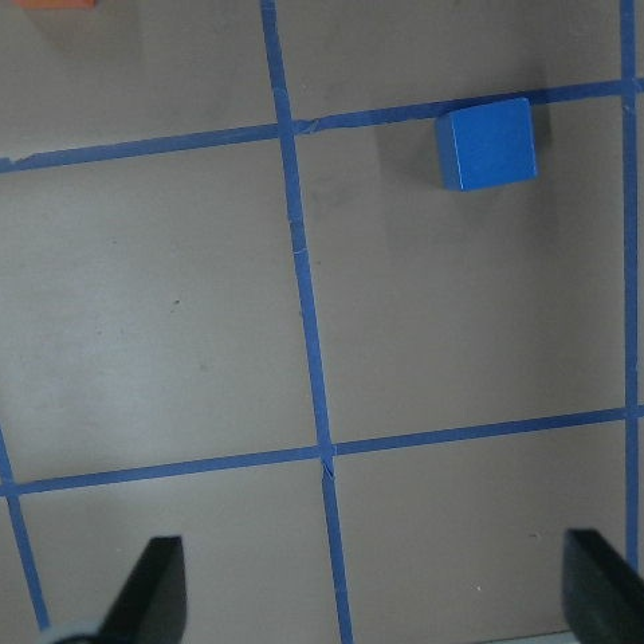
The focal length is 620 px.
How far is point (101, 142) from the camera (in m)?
0.425
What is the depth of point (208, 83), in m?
0.419
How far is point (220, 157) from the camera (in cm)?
43.0
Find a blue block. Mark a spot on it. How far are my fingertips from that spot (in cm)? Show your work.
Where the fingertips would meet: pixel (370, 550), depth: about 16.0 cm
Blue block: pixel (486, 144), depth: about 38.5 cm
Ahead = object depth - fingertip depth = 38.5 - 16.0 = 22.5 cm
Right of the fingertips: about 8.7 cm
Down from the fingertips: about -16.8 cm
Total distance = sqrt(ahead^2 + right^2 + down^2) = sqrt(22.5^2 + 8.7^2 + (-16.8)^2) = 29.4 cm
